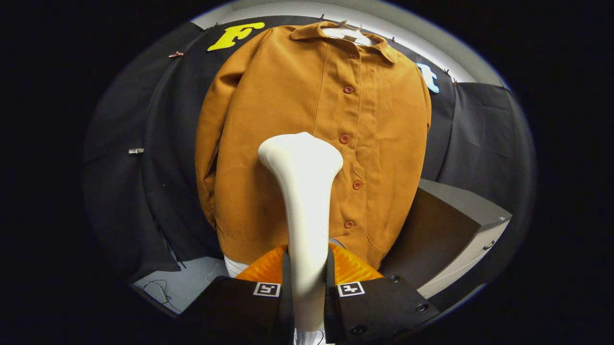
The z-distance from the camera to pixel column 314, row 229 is 11.3cm.
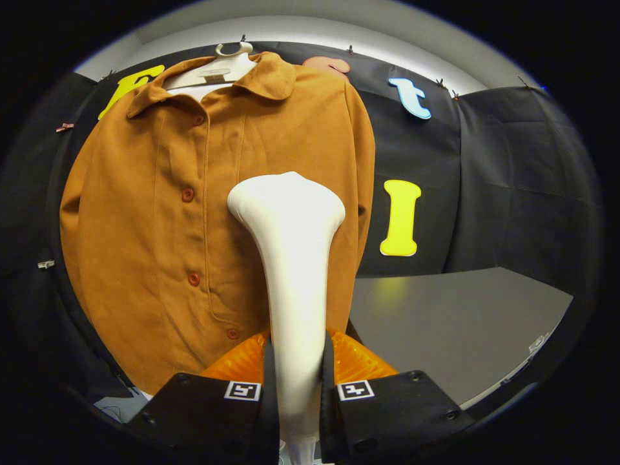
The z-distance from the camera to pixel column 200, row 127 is 17.9cm.
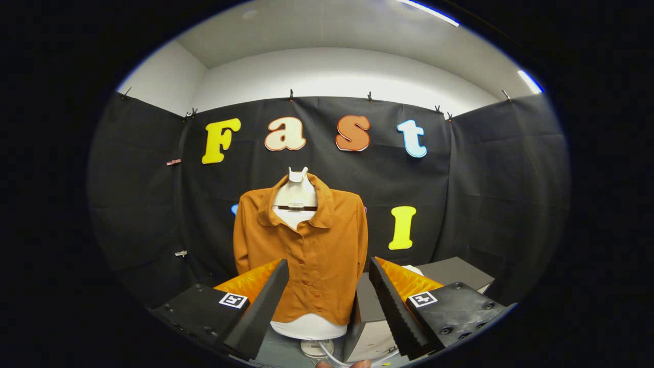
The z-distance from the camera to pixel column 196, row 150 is 75.5cm.
